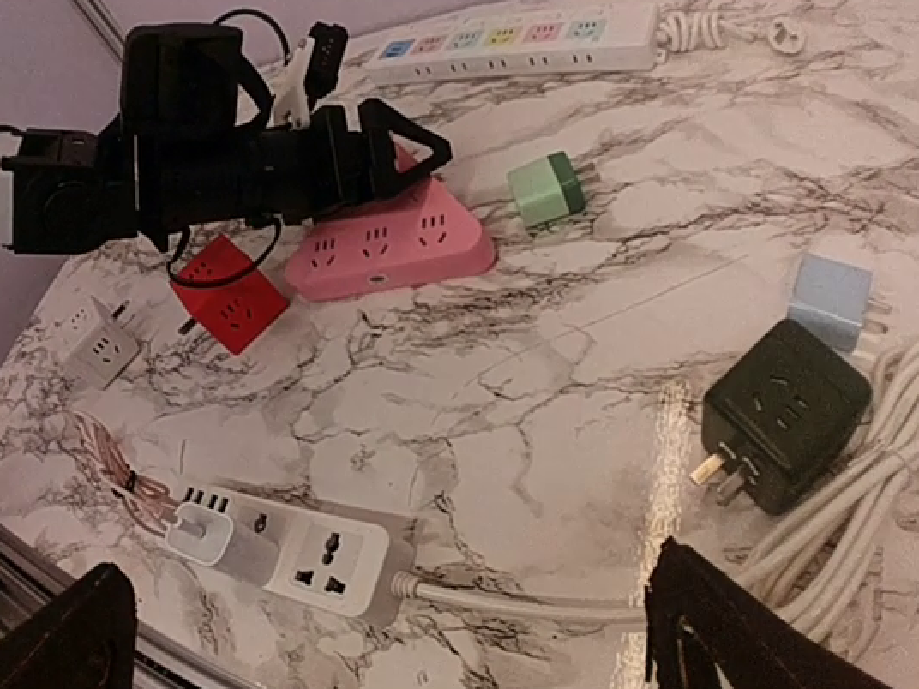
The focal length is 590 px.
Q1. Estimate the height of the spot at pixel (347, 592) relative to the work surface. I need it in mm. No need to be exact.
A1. 30 millimeters.

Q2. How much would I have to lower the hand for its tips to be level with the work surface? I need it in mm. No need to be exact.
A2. 189 millimeters.

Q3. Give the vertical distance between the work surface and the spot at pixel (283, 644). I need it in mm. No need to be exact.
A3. 0 millimeters.

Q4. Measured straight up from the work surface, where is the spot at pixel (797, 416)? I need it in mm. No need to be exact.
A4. 56 millimeters.

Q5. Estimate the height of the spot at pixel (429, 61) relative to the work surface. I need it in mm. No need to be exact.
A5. 28 millimeters.

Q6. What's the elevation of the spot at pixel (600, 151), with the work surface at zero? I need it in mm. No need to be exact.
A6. 0 millimeters.

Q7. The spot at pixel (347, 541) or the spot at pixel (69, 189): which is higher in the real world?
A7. The spot at pixel (69, 189).

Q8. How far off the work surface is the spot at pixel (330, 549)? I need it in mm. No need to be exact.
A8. 30 millimeters.

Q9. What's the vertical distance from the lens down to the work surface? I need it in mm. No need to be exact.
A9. 284 millimeters.

